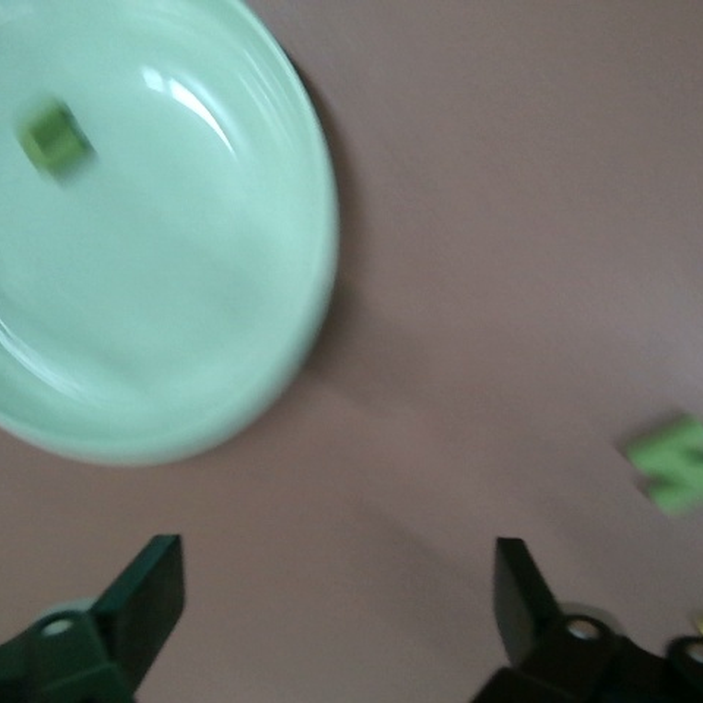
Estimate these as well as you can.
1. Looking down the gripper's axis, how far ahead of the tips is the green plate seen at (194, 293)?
3.4 inches
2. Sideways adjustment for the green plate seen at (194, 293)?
left: 2.6 inches
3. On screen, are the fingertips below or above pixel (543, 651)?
above
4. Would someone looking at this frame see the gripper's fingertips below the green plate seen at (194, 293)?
yes
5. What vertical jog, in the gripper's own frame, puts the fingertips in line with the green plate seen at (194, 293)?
up: 3.2 inches
